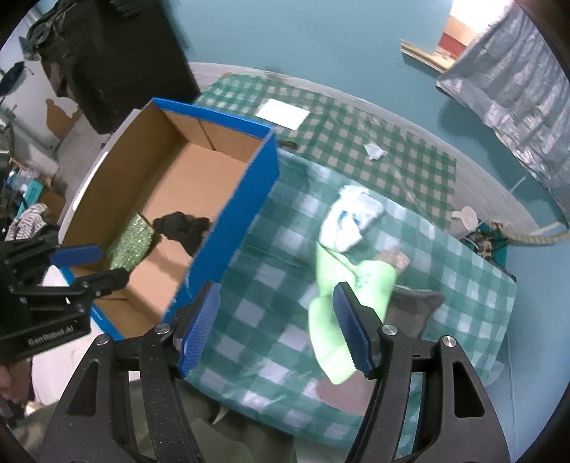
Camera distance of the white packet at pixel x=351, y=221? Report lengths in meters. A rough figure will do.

0.26 m

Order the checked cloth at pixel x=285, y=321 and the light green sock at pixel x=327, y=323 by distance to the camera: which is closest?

the light green sock

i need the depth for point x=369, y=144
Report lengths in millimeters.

688 mm

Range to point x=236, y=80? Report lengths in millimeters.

844 mm

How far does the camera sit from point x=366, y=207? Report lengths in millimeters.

274 mm

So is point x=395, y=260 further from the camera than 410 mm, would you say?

no

